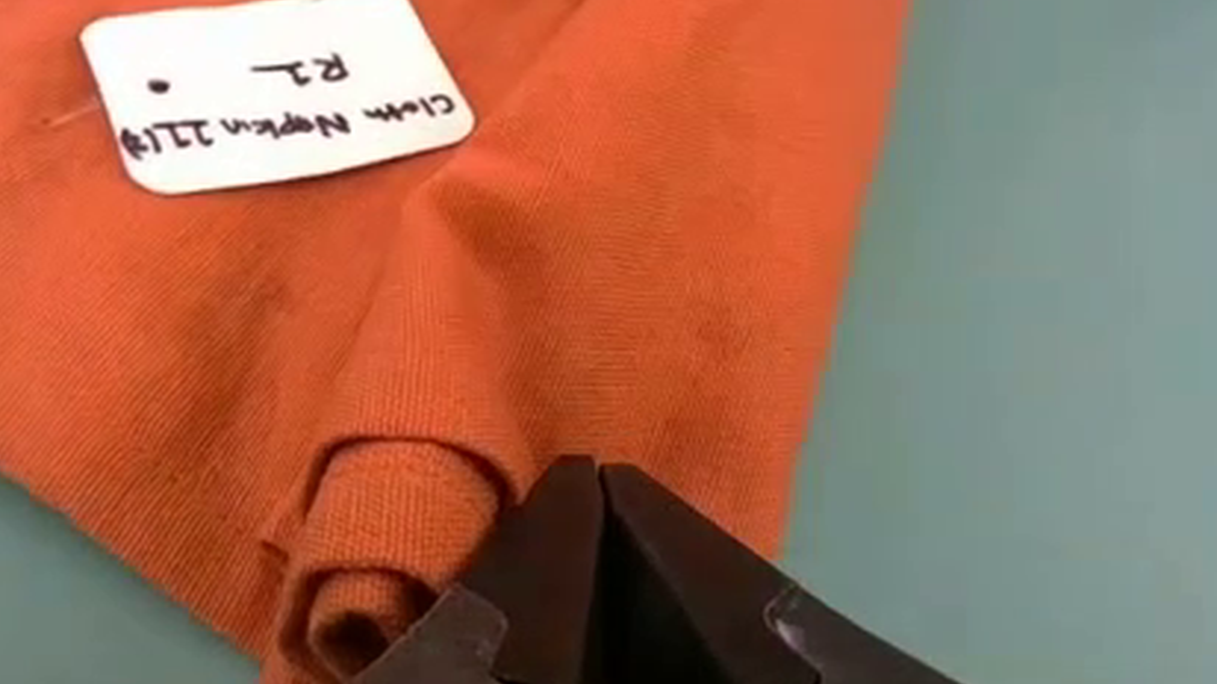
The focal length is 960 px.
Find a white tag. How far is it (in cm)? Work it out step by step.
Position in the image: (296, 86)
Edges: (106, 110), (445, 68)
Size in pixels = √((445 - 106)² + (110 - 68)²) = 342 px
Real size ≈ 5.2 cm
Distance = focal length × real size / size in pixels = 960 × 5.2 / 342 = 14.6 cm
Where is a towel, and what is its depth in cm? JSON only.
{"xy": [275, 370], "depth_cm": 12.7}
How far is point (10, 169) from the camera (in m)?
0.131
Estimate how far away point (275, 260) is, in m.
0.135
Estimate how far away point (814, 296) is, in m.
0.135
